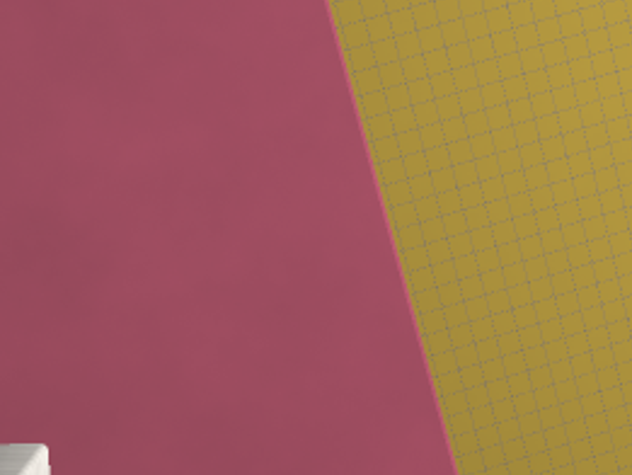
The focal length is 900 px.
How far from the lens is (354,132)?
16.46 inches

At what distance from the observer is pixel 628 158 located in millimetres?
1062

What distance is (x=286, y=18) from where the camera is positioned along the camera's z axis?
40.5cm

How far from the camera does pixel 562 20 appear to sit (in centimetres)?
102.0

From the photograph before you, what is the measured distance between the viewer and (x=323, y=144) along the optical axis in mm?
419

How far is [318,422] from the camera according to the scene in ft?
1.48

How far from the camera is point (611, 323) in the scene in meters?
1.11

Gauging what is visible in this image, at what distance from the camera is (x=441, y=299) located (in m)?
1.09
